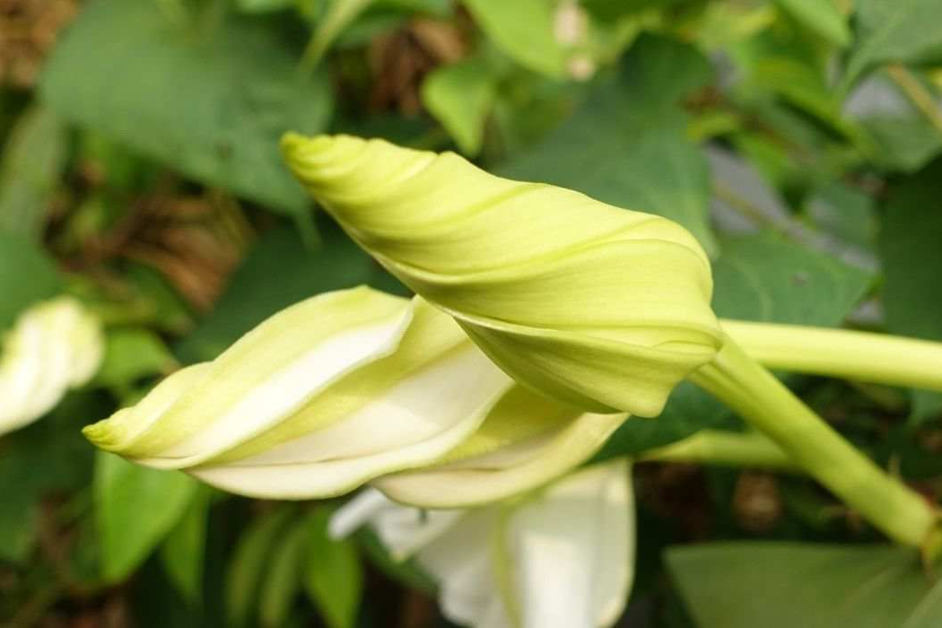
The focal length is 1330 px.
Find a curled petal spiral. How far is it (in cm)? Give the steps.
Pixel: (526, 267)
Endpoints: (282, 145), (709, 357)
Span in the image = sqrt((709 - 282)^2 + (357 - 145)^2) = 477 px
Actual span ≈ 4.3 cm
Depth = focal length * actual span / span in the image = 1330 * 4.3 / 477 = 12.0 cm
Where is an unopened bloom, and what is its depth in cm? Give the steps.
Pixel: (353, 411)
Endpoints: (90, 427), (623, 416)
Span in the image = sqrt((623 - 90)^2 + (427 - 416)^2) = 533 px
Actual span ≈ 5.5 cm
Depth = focal length * actual span / span in the image = 1330 * 5.5 / 533 = 13.7 cm
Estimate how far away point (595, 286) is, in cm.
12.3
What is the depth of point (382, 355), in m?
0.14
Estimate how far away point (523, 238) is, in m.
0.12
